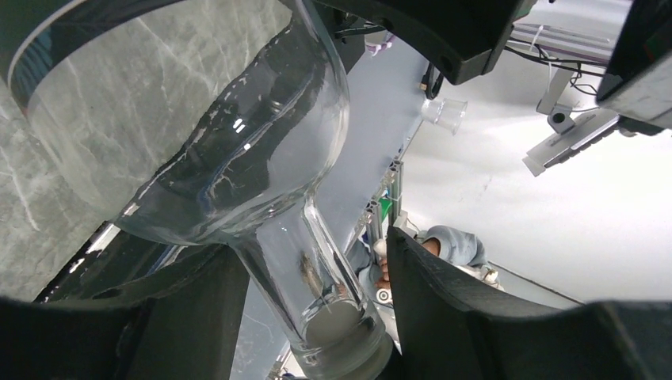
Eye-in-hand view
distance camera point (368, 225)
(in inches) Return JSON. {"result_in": 33}
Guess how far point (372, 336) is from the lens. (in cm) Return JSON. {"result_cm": 12}
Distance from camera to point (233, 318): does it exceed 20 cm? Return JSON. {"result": false}
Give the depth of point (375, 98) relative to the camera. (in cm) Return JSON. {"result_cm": 55}
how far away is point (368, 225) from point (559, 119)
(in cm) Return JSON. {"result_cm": 49}
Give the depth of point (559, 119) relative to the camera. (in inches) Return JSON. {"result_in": 30}
